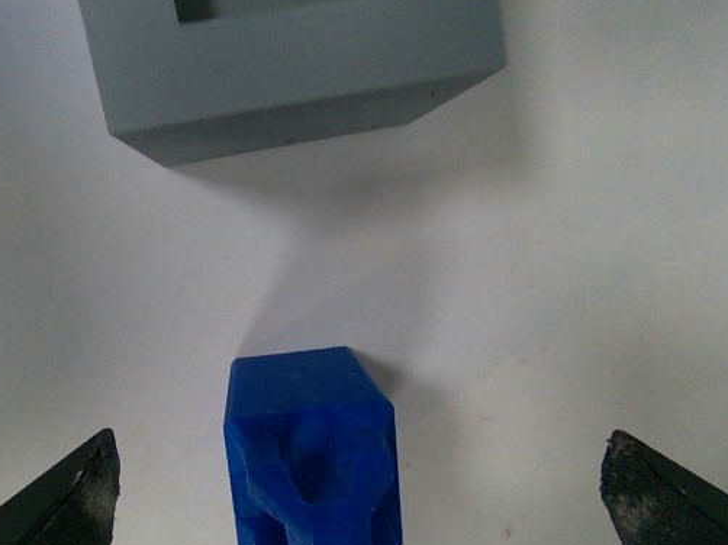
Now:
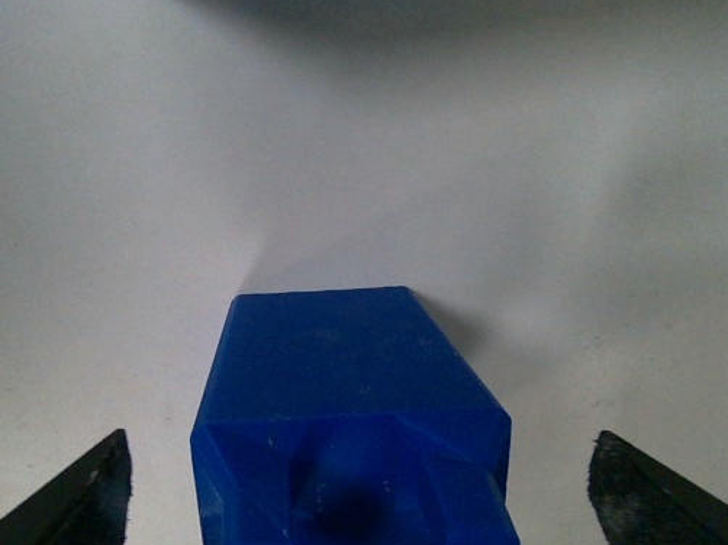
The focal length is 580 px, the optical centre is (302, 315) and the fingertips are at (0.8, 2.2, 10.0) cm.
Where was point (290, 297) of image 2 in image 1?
[270, 358]
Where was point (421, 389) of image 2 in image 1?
[345, 397]
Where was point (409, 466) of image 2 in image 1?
[340, 436]
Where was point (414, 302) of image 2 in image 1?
[350, 354]
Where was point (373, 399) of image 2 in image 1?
[320, 401]
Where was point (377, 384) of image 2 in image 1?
[323, 394]
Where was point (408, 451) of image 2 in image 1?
[339, 428]
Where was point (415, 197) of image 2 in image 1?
[346, 289]
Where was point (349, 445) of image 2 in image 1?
[309, 427]
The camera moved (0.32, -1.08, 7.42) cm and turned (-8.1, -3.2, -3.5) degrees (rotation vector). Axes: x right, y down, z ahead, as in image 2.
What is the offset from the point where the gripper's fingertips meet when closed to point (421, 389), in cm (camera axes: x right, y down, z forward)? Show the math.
Match in image 1: (345, 397)
Lens distortion: small
With the camera's turn undone = (345, 397) rotated by (8.1, 3.2, 3.5) degrees = (375, 318)
Shift in y = 318 - 389 = -71 px
Pixels from centre = 318 - 315 = 3 px
Depth = (focal length * move down - pixels from centre * move ahead) / shift = (580 * (-1.08) - 3 * 7.42) / (-71) = (-626.4 - 22.26) / (-71) = -648.66 / (-71) = 9.1 cm
Right of the camera = (x - centre x) * depth / focal length = (421 - 302) * 9.1 / 580 = 1.9 cm
Down from the camera = (y - centre y) * depth / focal length = (389 - 315) * 9.1 / 580 = 1.2 cm
Offset = (right, down, depth) - fingertips = (1.9, 1.2, 9.1) - (0.8, 2.2, 10.0) = (1.1, -1.0, -0.9) cm
Between the fingers? maybe
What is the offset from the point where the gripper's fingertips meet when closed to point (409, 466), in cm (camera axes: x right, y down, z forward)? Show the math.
Match in image 1: (340, 436)
Lens distortion: small
With the camera's turn undone = (340, 436) rotated by (8.1, 3.2, 3.5) degrees = (367, 356)
Shift in y = 356 - 466 = -110 px
Pixels from centre = 356 - 315 = 41 px
Depth = (focal length * move down - pixels from centre * move ahead) / shift = (580 * (-1.08) - 41 * 7.42) / (-110) = (-626.4 - 304.22) / (-110) = -930.62 / (-110) = 8.5 cm
Right of the camera = (x - centre x) * depth / focal length = (409 - 302) * 8.5 / 580 = 1.6 cm
Down from the camera = (y - centre y) * depth / focal length = (466 - 315) * 8.5 / 580 = 2.2 cm
Offset = (right, down, depth) - fingertips = (1.6, 2.2, 8.5) - (0.8, 2.2, 10.0) = (0.8, 0.0, -1.5) cm
Between the fingers? yes
